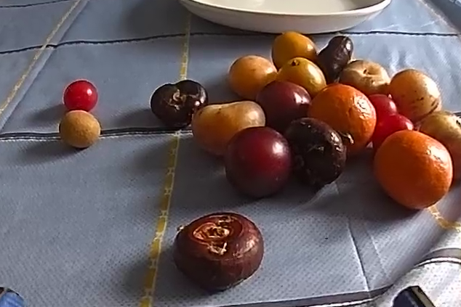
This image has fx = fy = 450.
Input: width of the dark maroon fruit seen at [216, 248]?
Output: Close to 4.0 cm.
Input: For the log: distance between the small red fruit seen at [78, 94] and the dark maroon fruit seen at [216, 248]?
Output: roughly 19.8 cm
